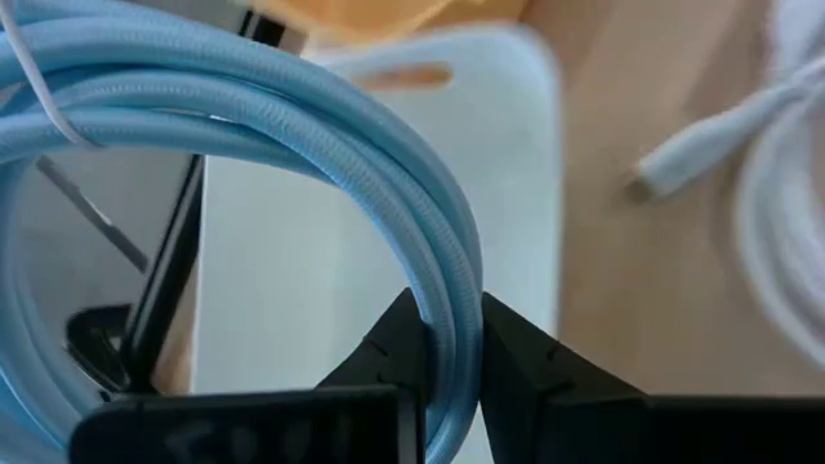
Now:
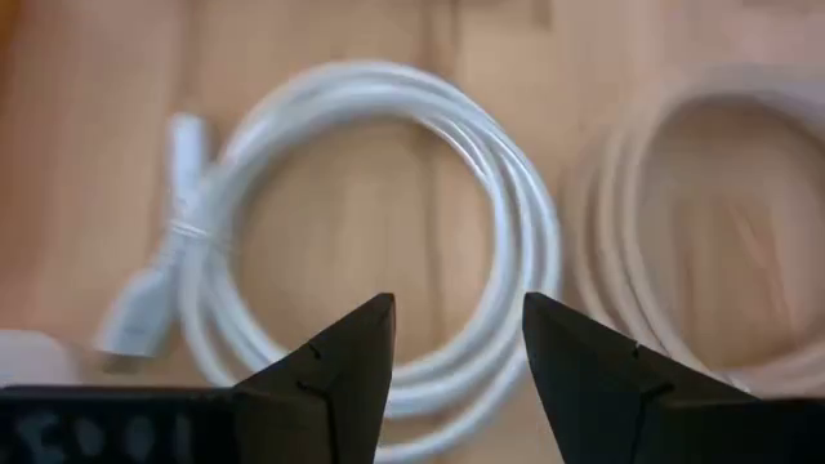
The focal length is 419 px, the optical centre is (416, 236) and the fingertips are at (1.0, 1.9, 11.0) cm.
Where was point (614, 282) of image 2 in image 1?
out of view
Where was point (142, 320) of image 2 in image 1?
[685, 162]
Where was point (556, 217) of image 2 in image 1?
out of view
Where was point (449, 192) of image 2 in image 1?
out of view
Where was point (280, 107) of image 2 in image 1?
out of view
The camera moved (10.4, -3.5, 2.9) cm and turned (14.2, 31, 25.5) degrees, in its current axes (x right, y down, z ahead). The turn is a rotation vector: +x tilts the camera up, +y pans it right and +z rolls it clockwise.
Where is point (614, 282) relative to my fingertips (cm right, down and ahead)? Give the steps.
Same point in image 1: out of view, so can't triangulate
Estimated depth ≈ 18.8 cm
Right of the camera = (x - centre x) · depth / focal length = (614 - 416) · 18.8 / 419 = 8.9 cm
Down from the camera = (y - centre y) · depth / focal length = (282 - 236) · 18.8 / 419 = 2.1 cm
Offset = (right, down, depth) - fingertips = (8.9, 2.1, 18.8) - (1.0, 1.9, 11.0) = (7.9, 0.2, 7.8) cm
Between the fingers? no
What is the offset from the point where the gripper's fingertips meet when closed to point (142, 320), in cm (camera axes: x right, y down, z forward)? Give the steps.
Same point in image 1: (685, 162)
Lens distortion: small
With the camera's turn undone = (685, 162) rotated by (-14.2, -31, -25.5) degrees = (405, 224)
Disparity in x = 405 - 142 = 263 px
Pixels from centre = 405 - 416 = -11 px
Depth = (focal length · move right - pixels from centre · move ahead) / disparity = (419 · 10.4 - (-11) · 2.9) / 263 = (4357.6 - (-31.9)) / 263 = 4389.5 / 263 = 16.7 cm
Right of the camera ≈ -11.1 cm
Down from the camera ≈ 3.4 cm
Offset = (right, down, depth) - fingertips = (-11.1, 3.4, 16.7) - (1.0, 1.9, 11.0) = (-12.1, 1.5, 5.7) cm
Between the fingers? no
